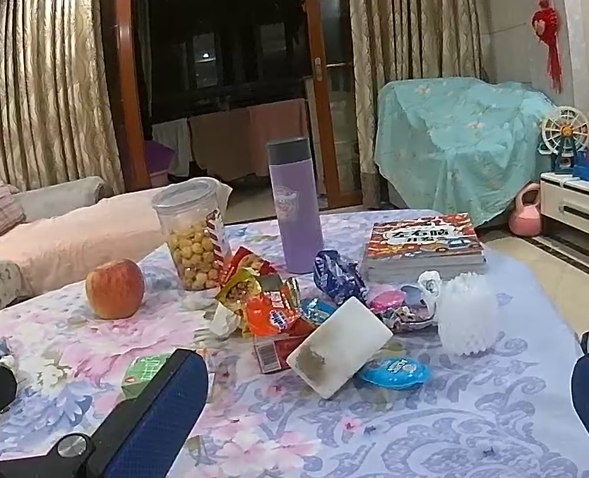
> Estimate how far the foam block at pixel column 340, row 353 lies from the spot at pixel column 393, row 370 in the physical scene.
4.7 centimeters
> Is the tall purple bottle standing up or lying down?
Standing upright
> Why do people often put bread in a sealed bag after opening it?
It keeps the bread from drying out and going stale.
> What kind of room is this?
A living room
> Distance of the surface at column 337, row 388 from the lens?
34.1 centimeters
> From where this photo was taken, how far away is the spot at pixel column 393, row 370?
34.2 centimeters
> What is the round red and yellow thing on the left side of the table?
An apple
